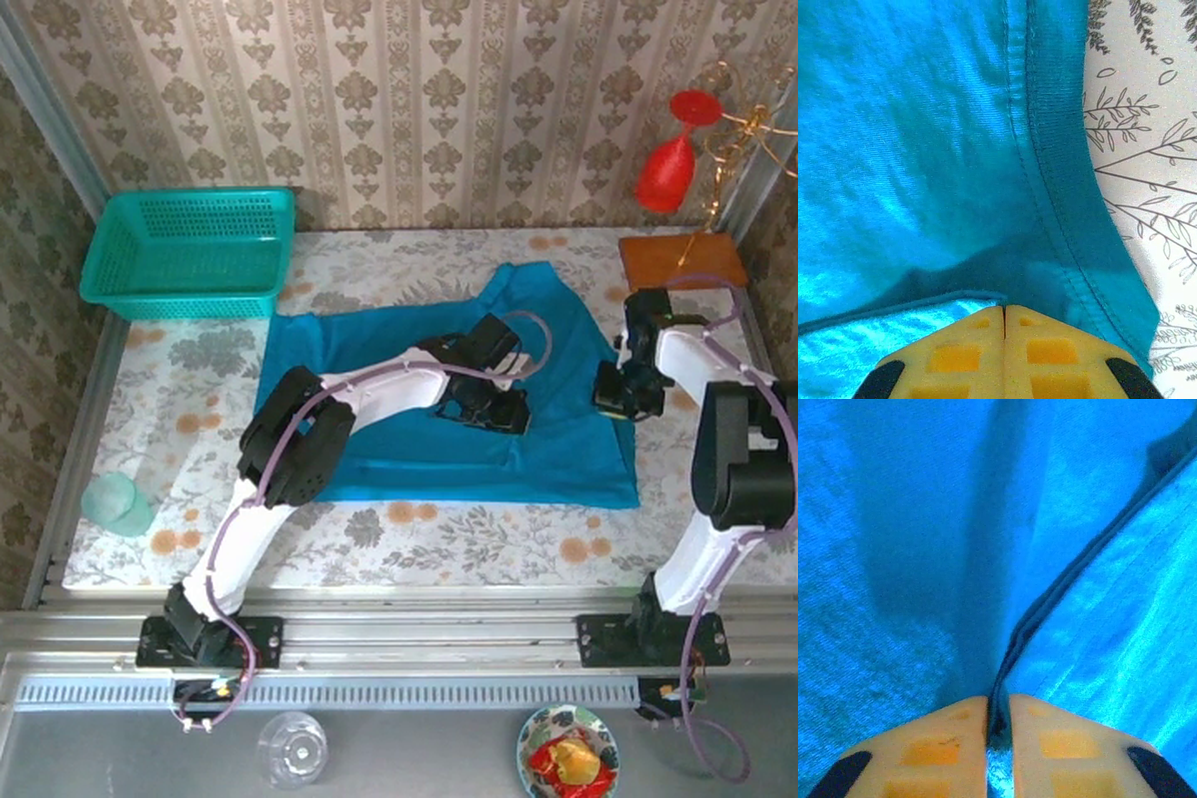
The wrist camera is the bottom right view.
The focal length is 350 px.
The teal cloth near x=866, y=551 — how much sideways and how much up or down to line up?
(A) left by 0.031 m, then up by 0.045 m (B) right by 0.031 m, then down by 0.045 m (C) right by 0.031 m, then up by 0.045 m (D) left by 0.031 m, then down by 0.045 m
A
